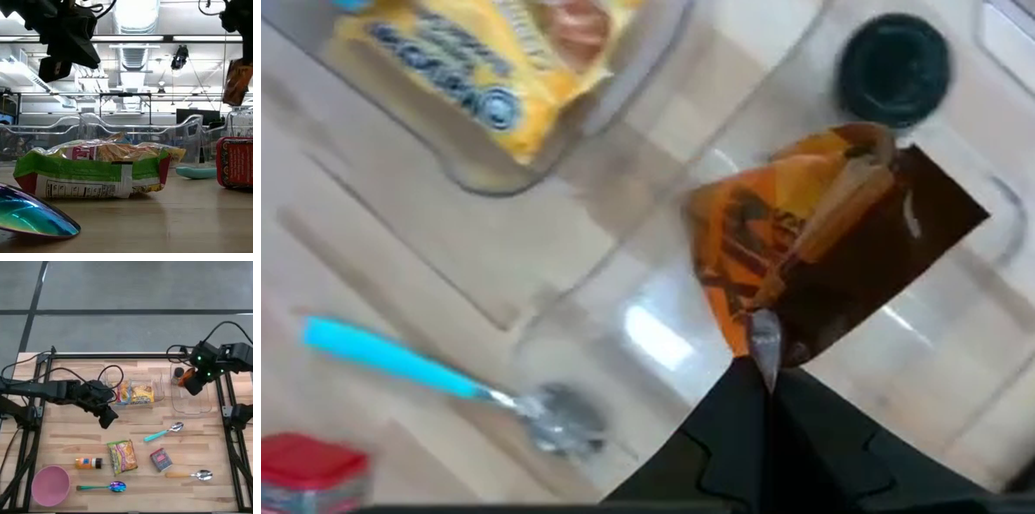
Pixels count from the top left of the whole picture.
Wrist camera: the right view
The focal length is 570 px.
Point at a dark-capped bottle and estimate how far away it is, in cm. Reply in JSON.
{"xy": [896, 61], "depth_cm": 21.6}
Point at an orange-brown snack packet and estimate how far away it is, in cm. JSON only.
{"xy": [835, 243], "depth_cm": 9.8}
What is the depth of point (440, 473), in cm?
34.8
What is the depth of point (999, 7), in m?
0.316
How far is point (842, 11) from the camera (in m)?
0.322
